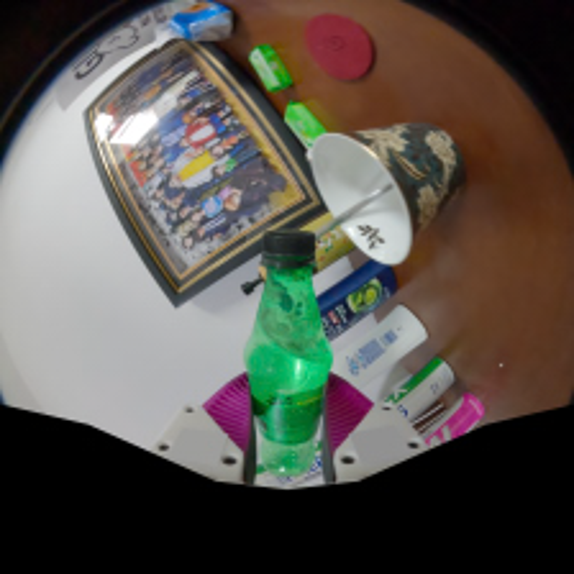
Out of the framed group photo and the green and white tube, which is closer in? green and white tube
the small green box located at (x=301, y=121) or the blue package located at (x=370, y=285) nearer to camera small green box
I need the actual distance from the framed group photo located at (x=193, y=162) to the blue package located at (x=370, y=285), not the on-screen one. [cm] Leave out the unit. 36.0
